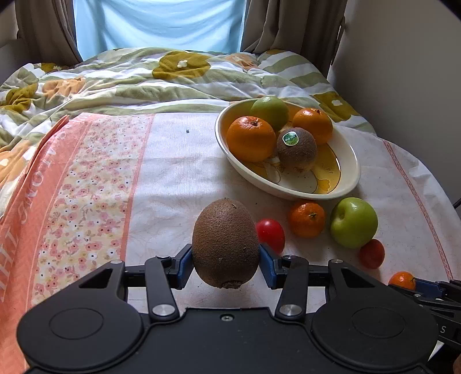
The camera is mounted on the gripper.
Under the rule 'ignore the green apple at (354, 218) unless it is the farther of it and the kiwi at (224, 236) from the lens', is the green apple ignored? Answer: no
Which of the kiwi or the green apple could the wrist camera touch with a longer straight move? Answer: the green apple
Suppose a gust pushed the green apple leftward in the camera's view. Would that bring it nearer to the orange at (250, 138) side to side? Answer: yes
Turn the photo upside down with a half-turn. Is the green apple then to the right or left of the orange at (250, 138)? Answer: left
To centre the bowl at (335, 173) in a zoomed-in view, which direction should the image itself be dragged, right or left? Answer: left
